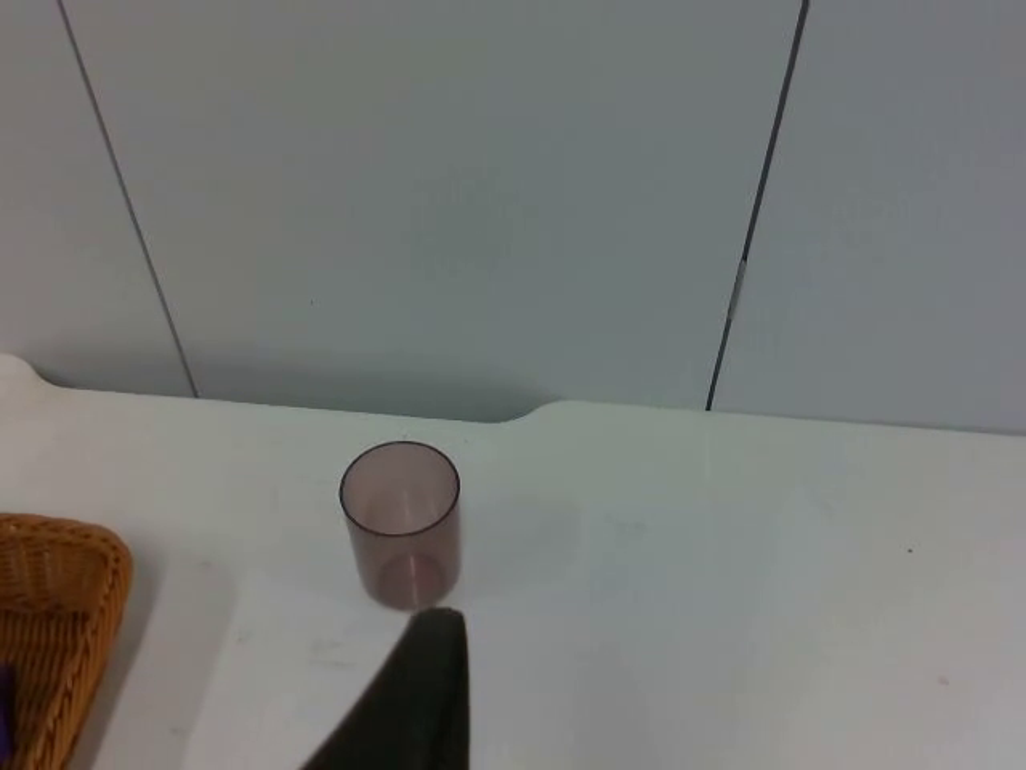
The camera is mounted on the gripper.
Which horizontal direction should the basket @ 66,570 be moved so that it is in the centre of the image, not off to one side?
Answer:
right
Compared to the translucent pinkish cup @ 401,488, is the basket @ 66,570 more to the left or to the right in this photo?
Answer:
left
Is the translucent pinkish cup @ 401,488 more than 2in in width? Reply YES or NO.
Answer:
YES
